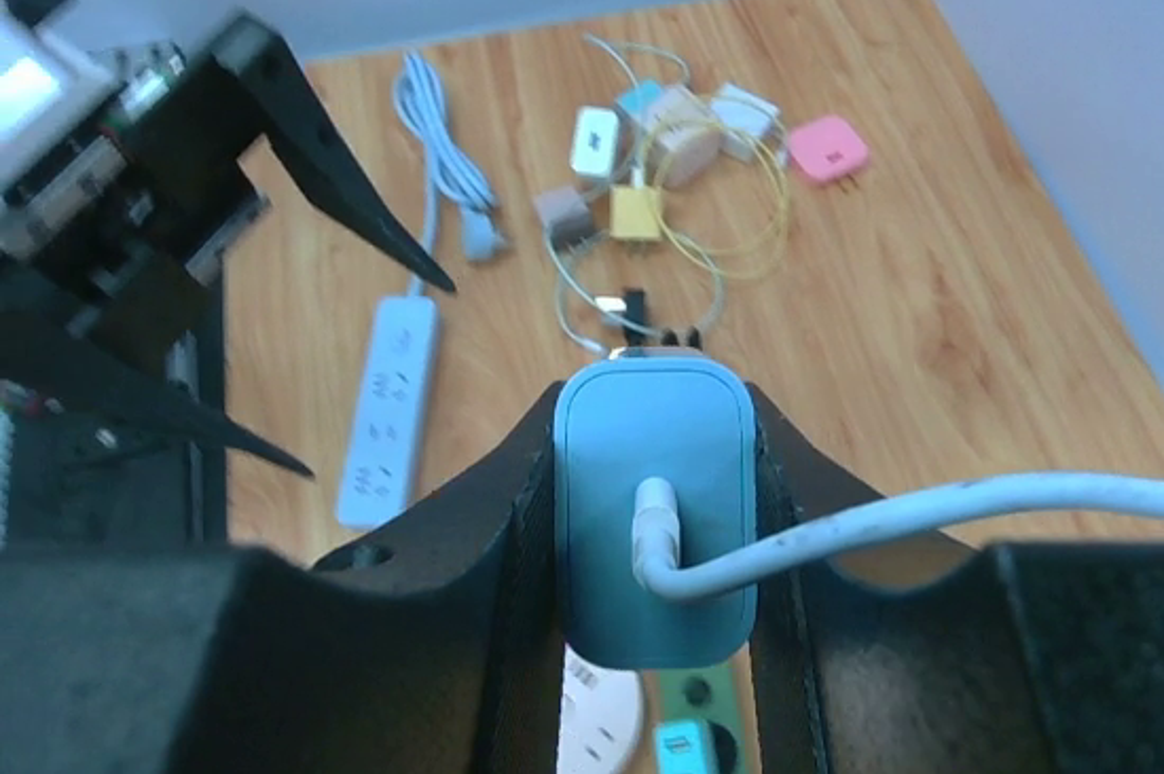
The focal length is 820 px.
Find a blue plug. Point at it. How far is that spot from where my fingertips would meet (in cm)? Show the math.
Where the fingertips would meet: pixel (662, 404), depth ≈ 14.9 cm
Blue plug: pixel (684, 745), depth ≈ 44.4 cm
Ahead = object depth - fingertip depth = 44.4 - 14.9 = 29.5 cm
Right of the fingertips ≈ 1.0 cm
Down from the fingertips ≈ 22.7 cm
Straight-line distance = √(ahead² + right² + down²) = √(29.5² + 1.0² + 22.7²) = 37.2 cm
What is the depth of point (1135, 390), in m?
0.643
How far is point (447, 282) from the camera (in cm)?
34.2
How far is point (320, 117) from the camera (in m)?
0.296
